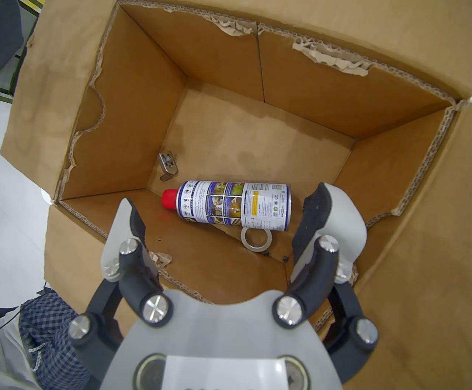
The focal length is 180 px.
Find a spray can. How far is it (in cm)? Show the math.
Location: (246, 205)
Edge pixels: (225, 224), (227, 182)
Span in pixels = sqrt((227 - 225)**2 + (224 - 182)**2) = 42 px
Actual span ~ 5.8 cm
Depth = focal length * actual span / span in pixels = 180 * 5.8 / 42 = 24.9 cm
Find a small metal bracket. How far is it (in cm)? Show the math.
Location: (166, 158)
Edge pixels: (167, 152), (169, 178)
Span in pixels = sqrt((169 - 167)**2 + (178 - 152)**2) = 26 px
Actual span ~ 4.6 cm
Depth = focal length * actual span / span in pixels = 180 * 4.6 / 26 = 31.8 cm
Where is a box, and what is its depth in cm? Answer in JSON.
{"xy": [248, 93], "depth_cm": 26.3}
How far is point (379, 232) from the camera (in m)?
0.13
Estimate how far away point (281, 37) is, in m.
0.12
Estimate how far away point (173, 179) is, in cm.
32.1
